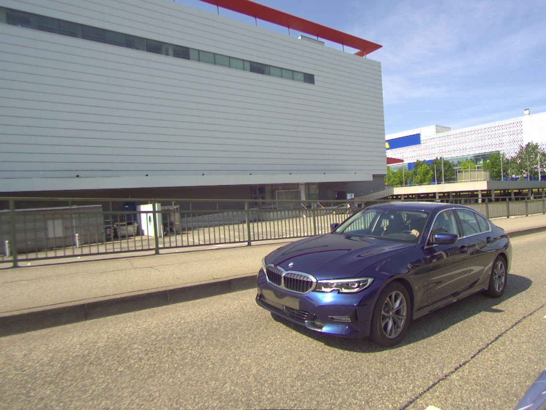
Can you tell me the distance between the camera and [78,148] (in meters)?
36.8

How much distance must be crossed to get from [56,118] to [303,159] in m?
32.8

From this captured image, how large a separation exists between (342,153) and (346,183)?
207 inches

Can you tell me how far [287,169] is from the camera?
171 feet

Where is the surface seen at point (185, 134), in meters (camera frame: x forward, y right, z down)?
(43.27, -11.05, -8.65)

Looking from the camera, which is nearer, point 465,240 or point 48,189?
point 465,240

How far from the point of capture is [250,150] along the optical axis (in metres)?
48.5

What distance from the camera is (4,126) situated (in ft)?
110

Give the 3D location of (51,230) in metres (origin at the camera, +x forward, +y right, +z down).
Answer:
(25.70, -16.38, 1.84)

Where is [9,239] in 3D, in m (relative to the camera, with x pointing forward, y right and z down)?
(24.29, -18.34, 2.30)

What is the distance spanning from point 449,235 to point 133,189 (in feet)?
134

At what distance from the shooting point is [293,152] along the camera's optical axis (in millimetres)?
52751

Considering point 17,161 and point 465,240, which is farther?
point 17,161

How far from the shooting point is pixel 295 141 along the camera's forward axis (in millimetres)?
53076

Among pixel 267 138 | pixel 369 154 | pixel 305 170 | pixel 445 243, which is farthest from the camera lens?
pixel 369 154

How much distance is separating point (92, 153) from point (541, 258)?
39.9 m

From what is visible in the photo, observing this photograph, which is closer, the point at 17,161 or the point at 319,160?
the point at 17,161

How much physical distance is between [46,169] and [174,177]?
12.5 m

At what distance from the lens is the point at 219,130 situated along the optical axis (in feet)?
151

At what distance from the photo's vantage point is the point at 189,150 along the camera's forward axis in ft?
143

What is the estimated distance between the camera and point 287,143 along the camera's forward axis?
52.1m

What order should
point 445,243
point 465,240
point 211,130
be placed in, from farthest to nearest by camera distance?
1. point 211,130
2. point 465,240
3. point 445,243

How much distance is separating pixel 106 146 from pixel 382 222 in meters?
38.9
